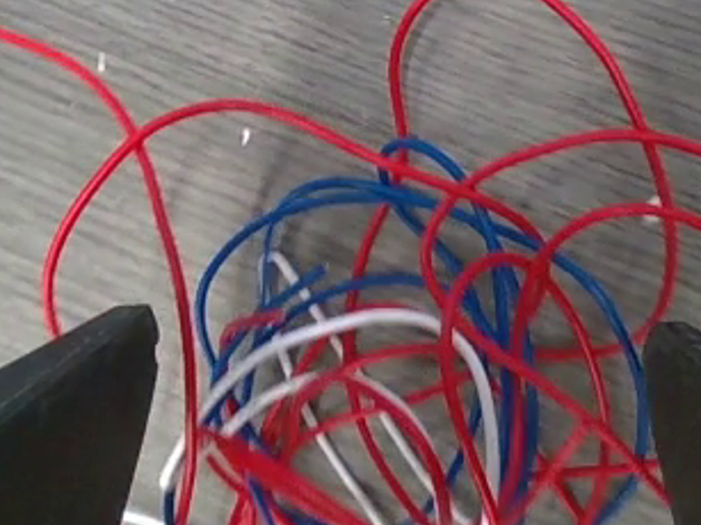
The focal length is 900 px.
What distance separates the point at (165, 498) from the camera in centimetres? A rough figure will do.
20 cm or so.
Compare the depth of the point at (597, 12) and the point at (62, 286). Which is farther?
The point at (62, 286) sits farther back.
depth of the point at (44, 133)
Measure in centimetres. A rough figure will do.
The point at (44, 133) sits about 19 cm away.
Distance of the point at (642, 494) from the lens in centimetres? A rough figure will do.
Somewhere near 17 cm.
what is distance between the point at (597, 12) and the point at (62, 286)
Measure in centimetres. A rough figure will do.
Somewhere around 12 cm.
